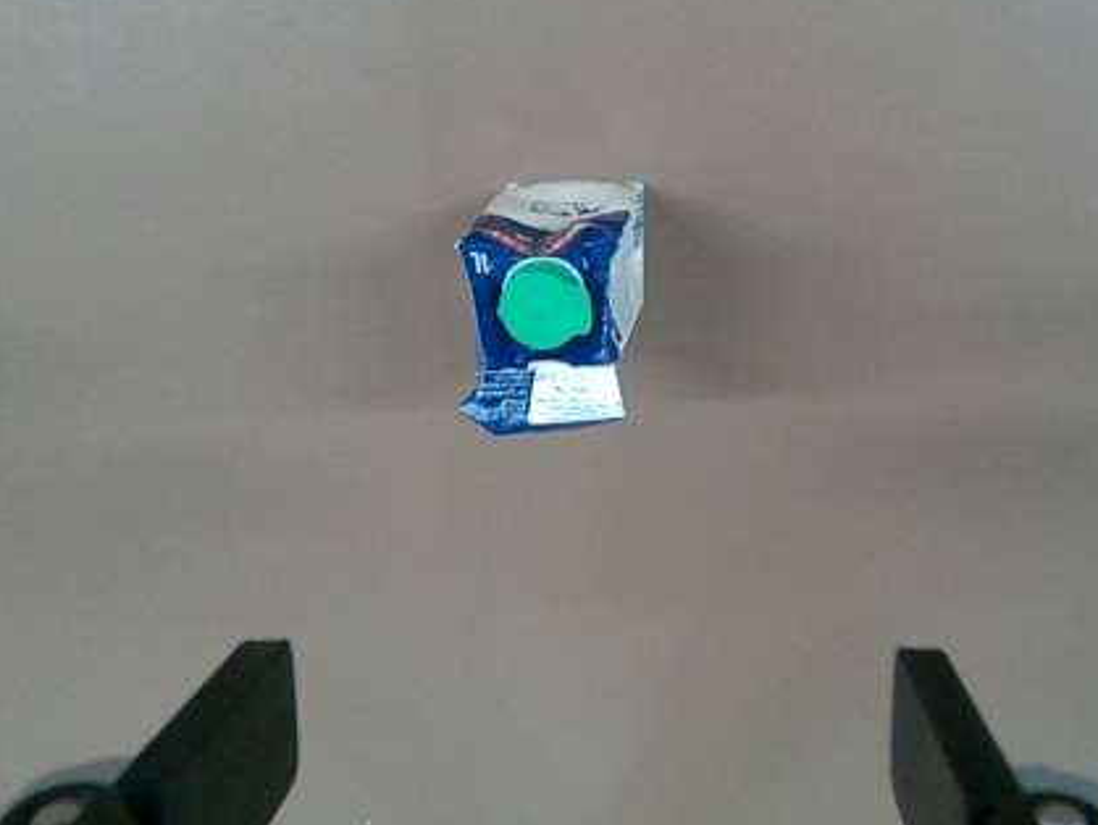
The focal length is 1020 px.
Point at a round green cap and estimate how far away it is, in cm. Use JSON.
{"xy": [545, 298], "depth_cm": 37.1}
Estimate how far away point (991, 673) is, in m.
0.625
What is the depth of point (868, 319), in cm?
57.5
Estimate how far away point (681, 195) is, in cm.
55.9
